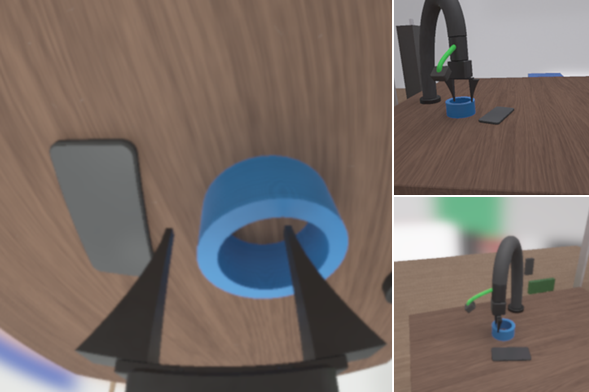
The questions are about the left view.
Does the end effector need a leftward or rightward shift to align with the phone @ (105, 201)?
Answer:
left
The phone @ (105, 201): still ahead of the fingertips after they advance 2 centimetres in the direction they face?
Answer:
yep
